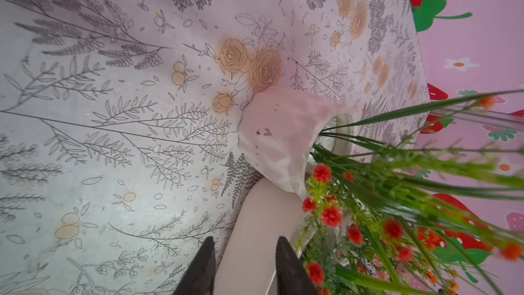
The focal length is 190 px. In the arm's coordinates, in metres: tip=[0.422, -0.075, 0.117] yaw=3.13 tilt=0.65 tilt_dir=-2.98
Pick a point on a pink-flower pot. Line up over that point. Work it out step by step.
Pink-flower pot: pixel (286, 116)
Going straight down, the gripper lands at: (178, 160)
Gap right in the picture: about 0.075 m
Gap up in the picture: about 0.036 m
Picture right, in the arm's axes = (cos(yaw), sin(yaw)) = (cos(3.13), sin(3.13)) = (-1.000, 0.012)
Picture up, in the arm's axes = (-sin(yaw), cos(yaw)) = (-0.012, -1.000)
Move = gap right * picture right + gap up * picture up = 0.075 * (-1.000, 0.012) + 0.036 * (-0.012, -1.000) = (-0.075, -0.035) m
New position = tip + move = (0.422, -0.075) + (-0.075, -0.035) = (0.347, -0.110) m
Distance to move = sqrt((-0.075)^2 + (-0.035)^2) = 0.083 m
Already lined up (within 0.02 m)? 0.083 >= 0.02, so no
